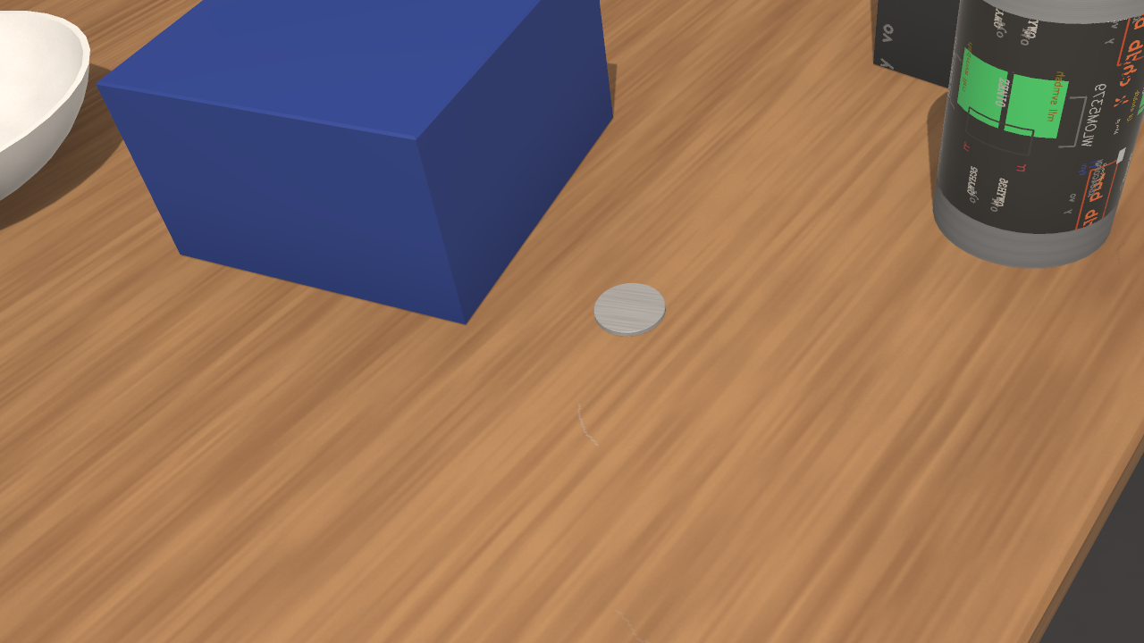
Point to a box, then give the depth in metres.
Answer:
(365,137), 0.330 metres

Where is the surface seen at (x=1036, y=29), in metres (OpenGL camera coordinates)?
(0.130, 0.082, -0.305)

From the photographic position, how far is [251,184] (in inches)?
14.64

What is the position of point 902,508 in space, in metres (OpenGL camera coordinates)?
(0.091, -0.052, -0.301)

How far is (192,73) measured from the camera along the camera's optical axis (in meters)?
0.366

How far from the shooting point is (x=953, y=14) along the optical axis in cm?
41.8

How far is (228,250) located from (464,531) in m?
0.161

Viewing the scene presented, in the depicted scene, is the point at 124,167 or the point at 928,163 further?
the point at 124,167

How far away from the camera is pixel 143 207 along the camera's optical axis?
0.451m

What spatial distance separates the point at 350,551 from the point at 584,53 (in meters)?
0.209

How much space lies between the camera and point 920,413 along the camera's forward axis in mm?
324

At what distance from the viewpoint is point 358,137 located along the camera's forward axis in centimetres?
33.2

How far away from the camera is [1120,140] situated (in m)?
0.330

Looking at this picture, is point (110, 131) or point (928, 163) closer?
point (928, 163)

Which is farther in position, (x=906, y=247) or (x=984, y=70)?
(x=906, y=247)

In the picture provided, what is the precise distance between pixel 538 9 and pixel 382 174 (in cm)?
8.5

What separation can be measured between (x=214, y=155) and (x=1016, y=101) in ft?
0.846

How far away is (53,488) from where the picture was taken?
0.345 metres
